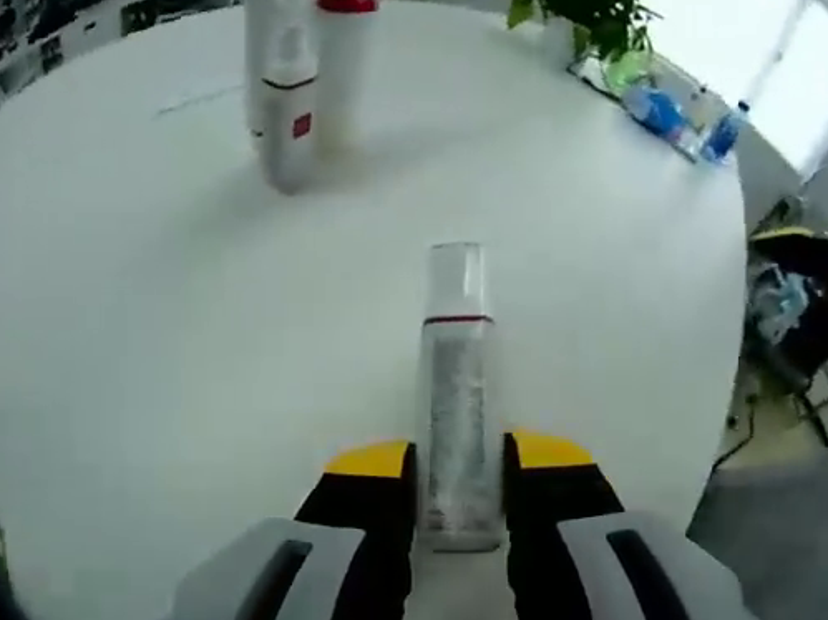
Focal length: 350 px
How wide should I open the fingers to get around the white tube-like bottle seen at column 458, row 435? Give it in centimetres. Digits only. 2.3
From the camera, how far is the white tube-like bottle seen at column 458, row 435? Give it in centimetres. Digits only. 9.9
